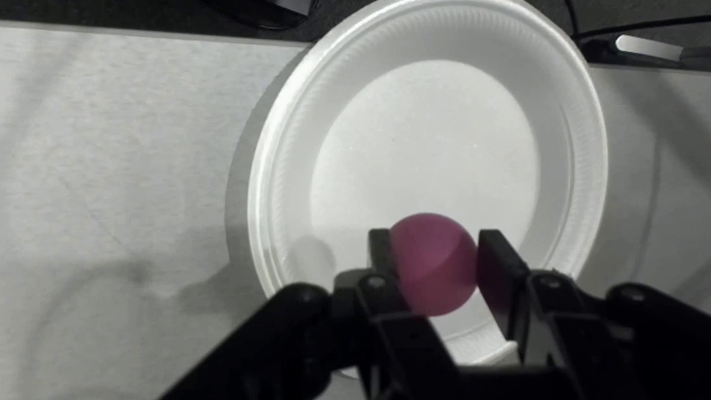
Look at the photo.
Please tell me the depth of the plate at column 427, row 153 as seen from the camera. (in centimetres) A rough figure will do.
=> 28 centimetres
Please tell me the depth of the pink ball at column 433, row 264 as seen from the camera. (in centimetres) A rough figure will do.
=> 18 centimetres
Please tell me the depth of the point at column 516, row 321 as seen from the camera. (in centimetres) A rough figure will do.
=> 13 centimetres
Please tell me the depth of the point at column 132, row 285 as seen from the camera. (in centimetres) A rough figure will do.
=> 24 centimetres
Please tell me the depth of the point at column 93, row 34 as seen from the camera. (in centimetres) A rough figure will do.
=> 21 centimetres
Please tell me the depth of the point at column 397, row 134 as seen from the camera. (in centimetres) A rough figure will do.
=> 27 centimetres
